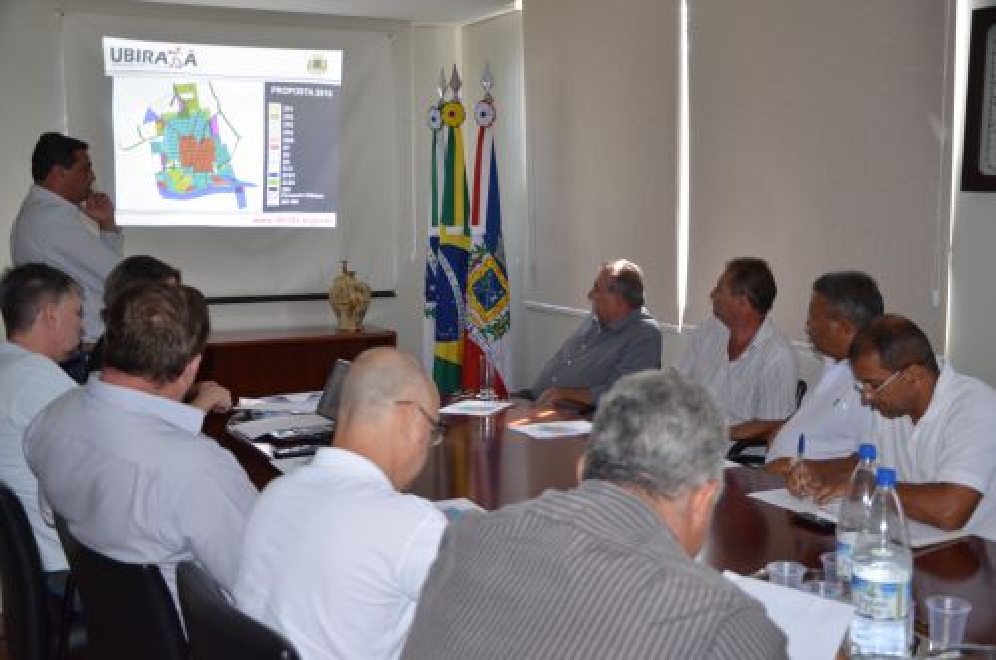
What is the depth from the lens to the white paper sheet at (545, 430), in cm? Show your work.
Edges: (510, 429), (592, 424)
Actual size across the line of sight ≈ 26.9 cm
Apparent size = √((592 - 510)² + (429 - 424)²) = 82 px
Focal length ≈ 1080 px
Depth = focal length × actual size / apparent size = 1080 × 26.9 / 82 = 354.3 cm
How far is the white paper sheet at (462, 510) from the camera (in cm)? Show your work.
Edges: (435, 502), (484, 511)
Actual size across the line of sight ≈ 12.1 cm
Apparent size = √((484 - 435)² + (511 - 502)²) = 50 px
Depth = focal length × actual size / apparent size = 1080 × 12.1 / 50 = 261.4 cm
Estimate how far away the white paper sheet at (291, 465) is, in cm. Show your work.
Edges: (270, 462), (312, 457)
Actual size across the line of sight ≈ 12.2 cm
Apparent size = √((312 - 270)² + (462 - 457)²) = 42 px
Depth = focal length × actual size / apparent size = 1080 × 12.2 / 42 = 313.7 cm
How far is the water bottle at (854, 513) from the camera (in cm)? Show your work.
Edges: (872, 443), (837, 575)
Actual size across the line of sight ≈ 26.6 cm
Apparent size = √((872 - 837)² + (575 - 443)²) = 137 px
Depth = focal length × actual size / apparent size = 1080 × 26.6 / 137 = 209.7 cm
